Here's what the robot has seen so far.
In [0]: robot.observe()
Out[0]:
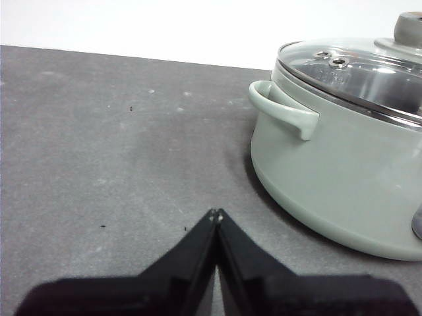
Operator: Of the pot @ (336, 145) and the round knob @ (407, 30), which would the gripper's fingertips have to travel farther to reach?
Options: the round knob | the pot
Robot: the round knob
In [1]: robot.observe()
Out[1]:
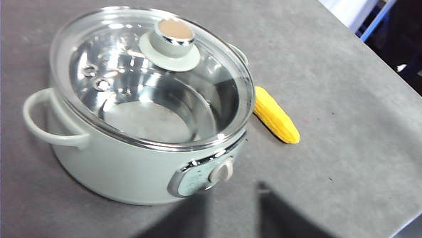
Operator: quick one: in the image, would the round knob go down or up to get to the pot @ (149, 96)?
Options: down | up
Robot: up
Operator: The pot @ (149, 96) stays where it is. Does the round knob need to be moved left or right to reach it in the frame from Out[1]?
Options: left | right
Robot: left
